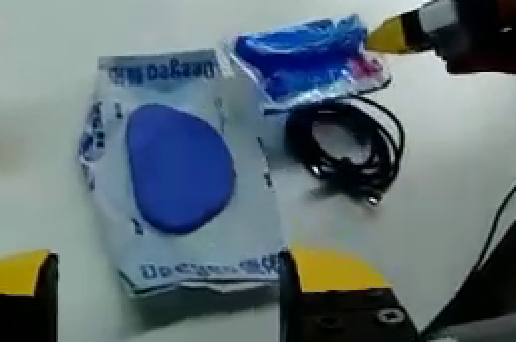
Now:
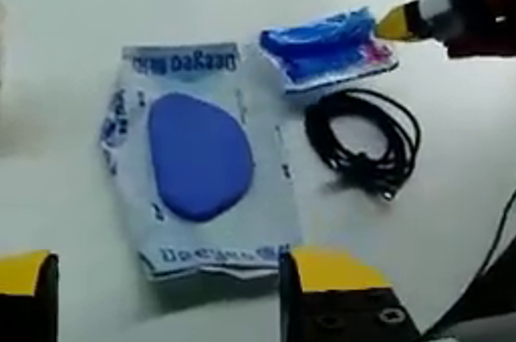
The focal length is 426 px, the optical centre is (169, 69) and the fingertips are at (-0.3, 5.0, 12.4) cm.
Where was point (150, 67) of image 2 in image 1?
[126, 77]
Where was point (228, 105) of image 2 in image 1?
[207, 114]
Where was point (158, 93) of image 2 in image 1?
[135, 104]
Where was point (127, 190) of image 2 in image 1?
[106, 205]
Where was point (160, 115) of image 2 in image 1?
[138, 127]
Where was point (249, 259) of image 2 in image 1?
[232, 273]
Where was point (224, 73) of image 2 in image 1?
[202, 81]
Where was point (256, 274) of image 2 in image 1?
[239, 287]
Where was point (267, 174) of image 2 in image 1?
[248, 183]
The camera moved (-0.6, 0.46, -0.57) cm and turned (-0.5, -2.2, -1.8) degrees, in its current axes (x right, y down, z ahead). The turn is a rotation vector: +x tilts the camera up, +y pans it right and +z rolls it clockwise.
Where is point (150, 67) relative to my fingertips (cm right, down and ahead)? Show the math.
Match in image 1: (126, 77)
Lens distortion: small
Without the rotation = (126, 77) rotated by (0.5, 2.2, 1.8) degrees = (142, 72)
Shift in x = 142 - 150 = -8 px, too small to triangulate
Depth by eye ≈ 35.9 cm
Right of the camera = (x - centre x) * depth / focal length = (150 - 169) * 35.9 / 426 = -1.6 cm
Down from the camera = (y - centre y) * depth / focal length = (67 - 69) * 35.9 / 426 = -0.2 cm
Offset = (right, down, depth) - fingertips = (-1.6, -0.2, 35.9) - (-0.3, 5.0, 12.4) = (-1.3, -5.2, 23.5) cm
Is that point where the fingertips would close? no
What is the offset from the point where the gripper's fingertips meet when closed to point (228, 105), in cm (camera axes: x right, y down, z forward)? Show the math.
Match in image 1: (207, 114)
Lens distortion: small
Without the rotation = (207, 114) rotated by (0.5, 2.2, 1.8) degrees = (222, 112)
Shift in y = 112 - 105 = 7 px, too small to triangulate
Depth by eye ≈ 34.1 cm
Right of the camera = (x - centre x) * depth / focal length = (228 - 169) * 34.1 / 426 = 4.7 cm
Down from the camera = (y - centre y) * depth / focal length = (105 - 69) * 34.1 / 426 = 2.9 cm
Offset = (right, down, depth) - fingertips = (4.7, 2.9, 34.1) - (-0.3, 5.0, 12.4) = (5.0, -2.1, 21.7) cm
Is that point where the fingertips would close? no
